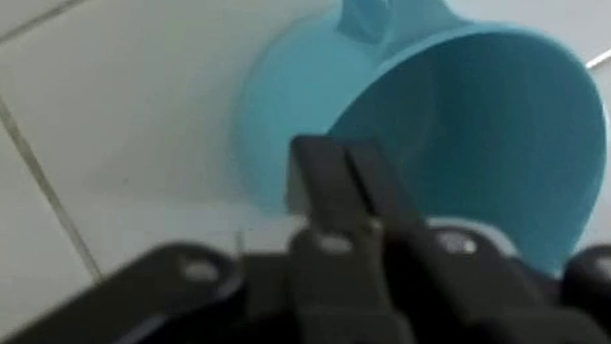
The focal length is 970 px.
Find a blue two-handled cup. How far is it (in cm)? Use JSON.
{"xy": [465, 91], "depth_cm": 28.8}
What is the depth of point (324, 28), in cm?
27.5
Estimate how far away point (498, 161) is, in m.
0.283
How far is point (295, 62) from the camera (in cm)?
26.9
